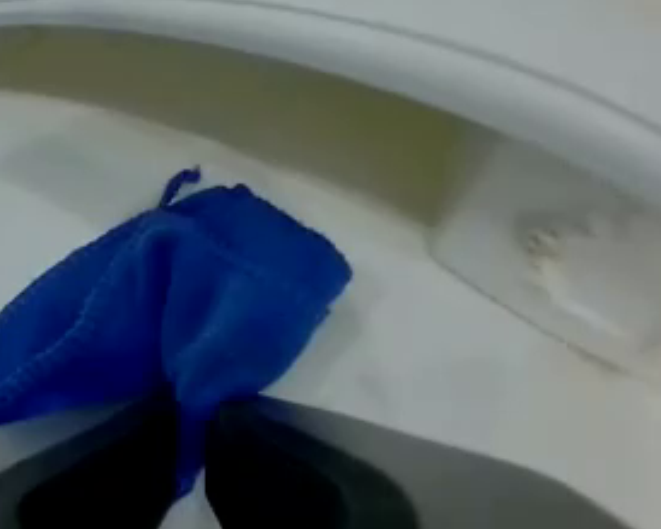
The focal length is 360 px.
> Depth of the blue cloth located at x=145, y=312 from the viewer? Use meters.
about 0.094 meters
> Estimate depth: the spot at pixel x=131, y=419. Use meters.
about 0.078 meters
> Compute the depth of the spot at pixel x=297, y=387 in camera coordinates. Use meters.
about 0.123 meters
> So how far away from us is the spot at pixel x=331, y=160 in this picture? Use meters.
about 0.168 meters
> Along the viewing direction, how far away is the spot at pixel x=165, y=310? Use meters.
about 0.096 meters
